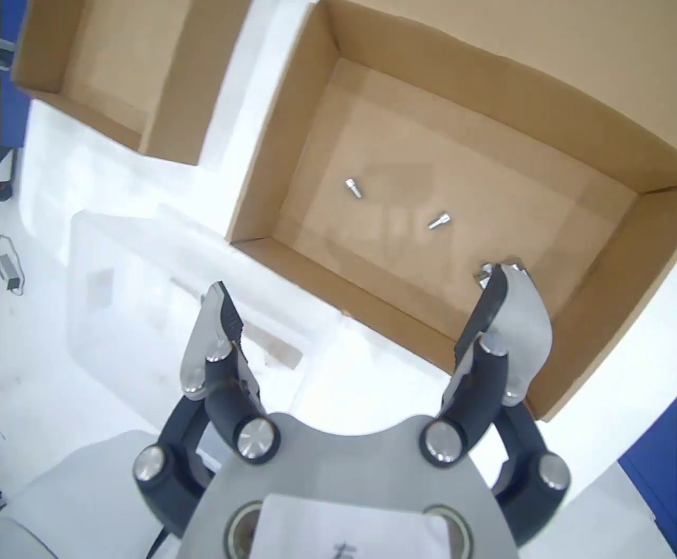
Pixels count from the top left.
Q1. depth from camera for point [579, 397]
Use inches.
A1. 9.7 inches

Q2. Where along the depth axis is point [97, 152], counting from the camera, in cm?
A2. 34.2 centimeters

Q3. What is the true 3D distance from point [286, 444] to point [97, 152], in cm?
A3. 50.0 centimeters

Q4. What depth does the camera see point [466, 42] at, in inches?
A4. 6.3 inches

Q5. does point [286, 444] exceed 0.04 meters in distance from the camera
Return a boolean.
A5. true

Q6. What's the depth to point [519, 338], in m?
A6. 0.079 meters

